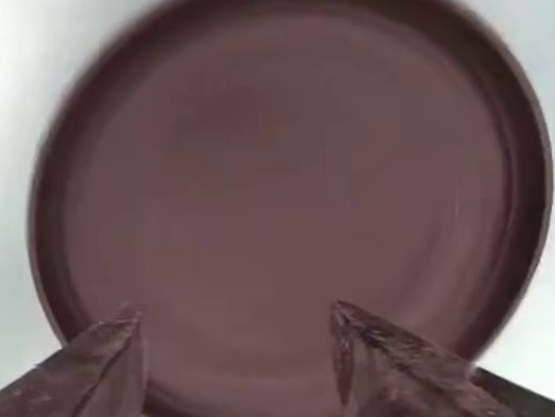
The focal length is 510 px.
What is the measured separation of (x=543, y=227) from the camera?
0.744 ft

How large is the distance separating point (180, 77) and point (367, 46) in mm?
68

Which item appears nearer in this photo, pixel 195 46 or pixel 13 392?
pixel 13 392

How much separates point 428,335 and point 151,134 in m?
0.15

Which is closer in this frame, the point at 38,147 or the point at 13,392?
the point at 13,392

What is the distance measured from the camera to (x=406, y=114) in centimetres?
20.4

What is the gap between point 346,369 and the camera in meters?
0.10

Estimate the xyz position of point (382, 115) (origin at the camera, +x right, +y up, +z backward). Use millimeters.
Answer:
(39, 35, -203)

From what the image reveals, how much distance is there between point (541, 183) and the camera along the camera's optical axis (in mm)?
221

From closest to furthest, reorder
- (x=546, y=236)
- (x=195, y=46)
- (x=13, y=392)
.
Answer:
(x=13, y=392)
(x=195, y=46)
(x=546, y=236)

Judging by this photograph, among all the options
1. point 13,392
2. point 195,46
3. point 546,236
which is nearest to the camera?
point 13,392

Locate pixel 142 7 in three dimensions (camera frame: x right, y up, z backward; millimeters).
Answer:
(-46, 68, -171)

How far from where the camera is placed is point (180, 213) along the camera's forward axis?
0.20 metres

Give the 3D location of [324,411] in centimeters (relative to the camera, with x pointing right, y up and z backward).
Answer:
(2.2, -9.6, -24.2)

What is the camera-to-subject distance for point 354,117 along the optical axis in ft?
0.66

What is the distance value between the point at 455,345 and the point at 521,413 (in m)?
0.18

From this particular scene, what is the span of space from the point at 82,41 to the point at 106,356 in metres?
0.13

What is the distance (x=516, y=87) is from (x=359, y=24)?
0.07 metres

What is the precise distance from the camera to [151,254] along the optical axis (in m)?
0.20

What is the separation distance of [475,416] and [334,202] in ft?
0.49

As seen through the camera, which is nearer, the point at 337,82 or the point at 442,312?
the point at 337,82

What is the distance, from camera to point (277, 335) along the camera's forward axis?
0.747 feet

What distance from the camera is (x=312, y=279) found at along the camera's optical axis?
0.22m
